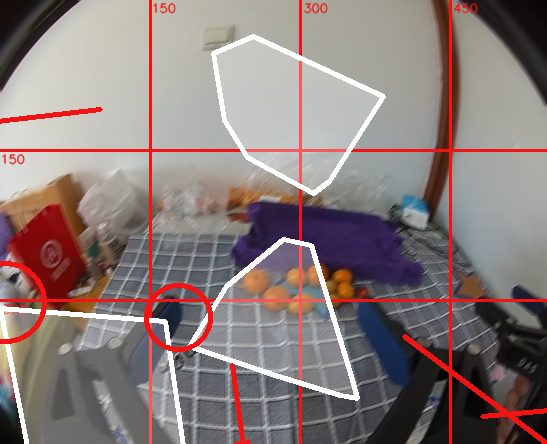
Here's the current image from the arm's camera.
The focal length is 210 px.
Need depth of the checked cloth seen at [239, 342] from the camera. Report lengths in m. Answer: 0.262 metres
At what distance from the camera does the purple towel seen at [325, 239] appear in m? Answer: 0.468 metres
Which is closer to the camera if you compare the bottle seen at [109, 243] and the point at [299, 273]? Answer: The point at [299, 273]
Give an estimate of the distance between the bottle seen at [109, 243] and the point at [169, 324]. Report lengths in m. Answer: 0.504 metres
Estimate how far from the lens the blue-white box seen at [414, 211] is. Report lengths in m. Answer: 0.537 metres
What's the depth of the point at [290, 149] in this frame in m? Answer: 0.590 metres
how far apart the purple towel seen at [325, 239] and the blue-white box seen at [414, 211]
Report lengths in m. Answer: 0.340 metres
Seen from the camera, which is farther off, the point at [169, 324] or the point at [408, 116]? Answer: The point at [408, 116]
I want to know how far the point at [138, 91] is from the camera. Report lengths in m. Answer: 0.444 metres
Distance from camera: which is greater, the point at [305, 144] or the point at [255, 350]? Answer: The point at [305, 144]
